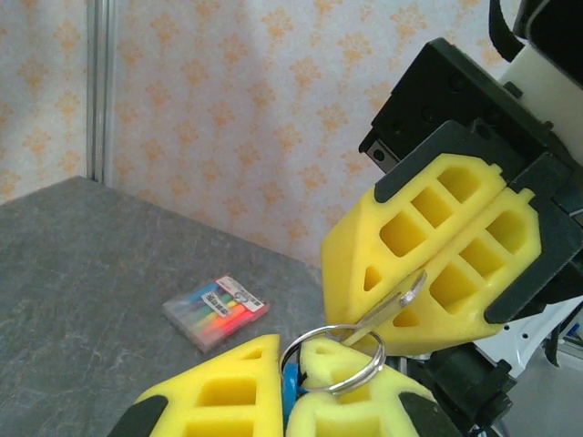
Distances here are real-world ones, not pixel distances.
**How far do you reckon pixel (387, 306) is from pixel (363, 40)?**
~61.7 centimetres.

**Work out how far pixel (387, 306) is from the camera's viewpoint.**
~9.0 centimetres.

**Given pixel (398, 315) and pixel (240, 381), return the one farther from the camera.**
Pixel (398, 315).

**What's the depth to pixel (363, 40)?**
~60.4 centimetres.

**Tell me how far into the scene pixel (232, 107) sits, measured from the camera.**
~70.7 centimetres.

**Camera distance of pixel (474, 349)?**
~40.1 centimetres.

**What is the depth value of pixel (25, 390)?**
~37.9 centimetres.

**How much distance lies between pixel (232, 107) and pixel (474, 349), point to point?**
~57.4 centimetres.

